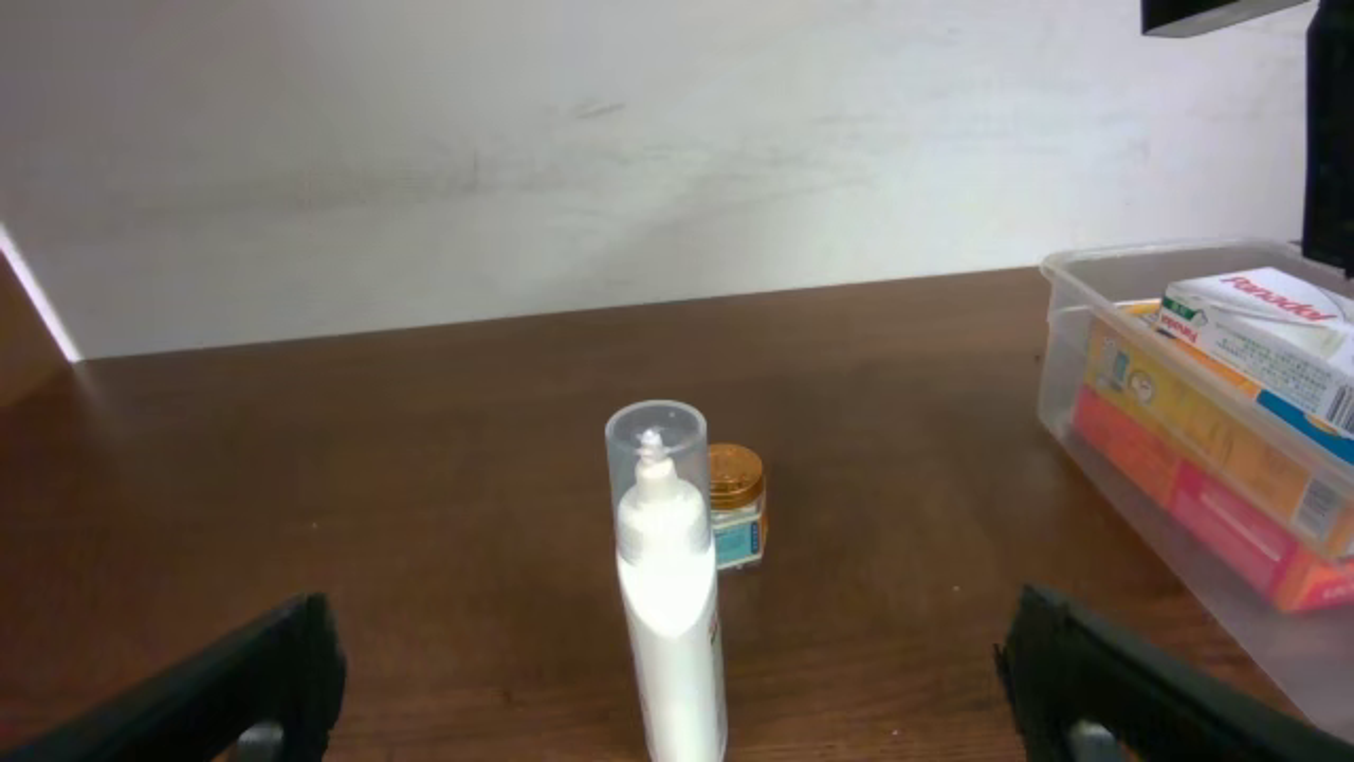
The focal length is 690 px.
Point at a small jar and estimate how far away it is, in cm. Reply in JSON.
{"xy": [735, 464], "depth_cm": 31.8}
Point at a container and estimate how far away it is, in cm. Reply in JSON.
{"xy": [1300, 644], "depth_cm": 24.8}
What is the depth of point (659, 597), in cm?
19.4
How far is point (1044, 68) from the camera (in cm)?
55.0
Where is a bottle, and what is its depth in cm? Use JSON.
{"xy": [656, 430], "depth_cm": 19.2}
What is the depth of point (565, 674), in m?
0.29
